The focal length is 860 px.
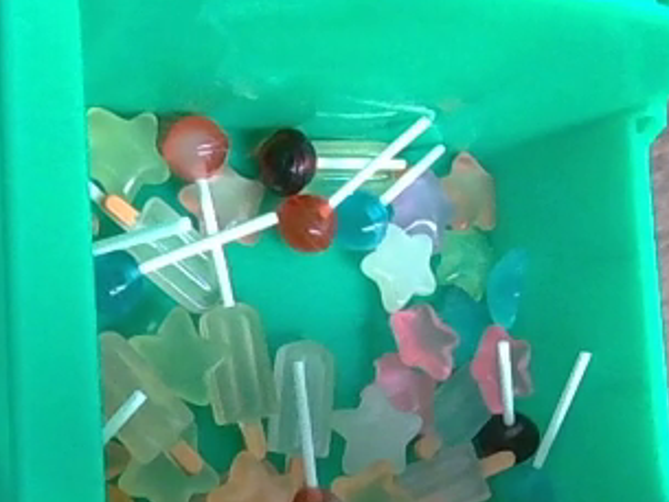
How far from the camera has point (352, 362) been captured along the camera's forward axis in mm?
213

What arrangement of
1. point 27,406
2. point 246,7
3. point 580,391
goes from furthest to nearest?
point 580,391 → point 246,7 → point 27,406

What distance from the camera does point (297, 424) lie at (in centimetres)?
19.6

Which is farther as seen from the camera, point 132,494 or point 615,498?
point 615,498

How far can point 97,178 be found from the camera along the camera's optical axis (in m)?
0.179

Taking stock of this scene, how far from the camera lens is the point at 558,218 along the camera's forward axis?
23.1 centimetres

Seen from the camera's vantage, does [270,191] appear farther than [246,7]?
Yes

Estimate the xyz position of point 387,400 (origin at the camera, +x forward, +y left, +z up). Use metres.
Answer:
(0.210, -0.012, -0.036)

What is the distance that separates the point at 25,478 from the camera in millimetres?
91

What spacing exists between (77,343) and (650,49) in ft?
0.451

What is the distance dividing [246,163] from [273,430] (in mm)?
63

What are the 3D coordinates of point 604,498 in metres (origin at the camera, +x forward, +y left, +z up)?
(0.215, -0.065, -0.061)

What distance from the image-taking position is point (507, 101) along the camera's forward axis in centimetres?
20.8

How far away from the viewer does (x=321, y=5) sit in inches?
6.04

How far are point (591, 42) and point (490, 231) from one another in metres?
0.071

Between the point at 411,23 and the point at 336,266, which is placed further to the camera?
the point at 336,266

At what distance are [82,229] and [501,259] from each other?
0.152 metres

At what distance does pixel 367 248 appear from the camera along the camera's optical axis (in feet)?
0.704

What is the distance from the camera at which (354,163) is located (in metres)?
0.214

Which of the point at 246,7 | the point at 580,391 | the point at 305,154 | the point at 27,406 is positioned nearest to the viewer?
the point at 27,406

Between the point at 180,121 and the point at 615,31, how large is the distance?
0.285 feet

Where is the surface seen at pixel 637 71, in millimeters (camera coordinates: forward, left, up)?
(199, -63, 37)

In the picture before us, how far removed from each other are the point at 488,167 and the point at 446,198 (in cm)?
1.8
